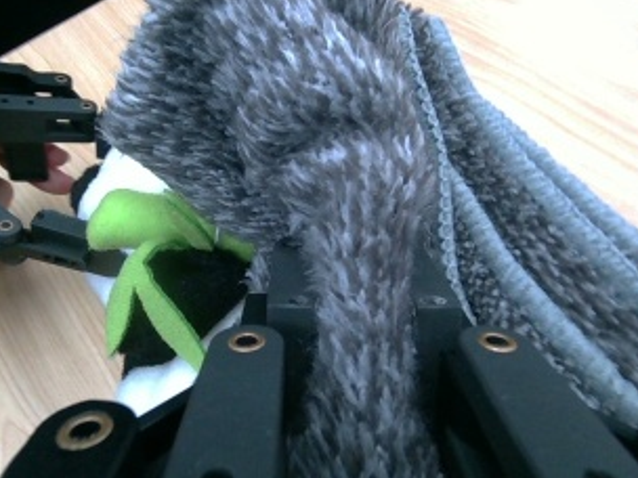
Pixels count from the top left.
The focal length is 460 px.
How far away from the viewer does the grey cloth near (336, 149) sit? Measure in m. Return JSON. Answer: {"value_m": 0.083}
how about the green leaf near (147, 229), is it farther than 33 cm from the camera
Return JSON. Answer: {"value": false}
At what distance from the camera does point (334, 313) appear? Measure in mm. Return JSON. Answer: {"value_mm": 78}
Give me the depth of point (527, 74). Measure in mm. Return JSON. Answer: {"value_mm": 296}
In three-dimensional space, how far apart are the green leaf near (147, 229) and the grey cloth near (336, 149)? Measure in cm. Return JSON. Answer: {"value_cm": 8.2}
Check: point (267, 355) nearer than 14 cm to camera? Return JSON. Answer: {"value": true}
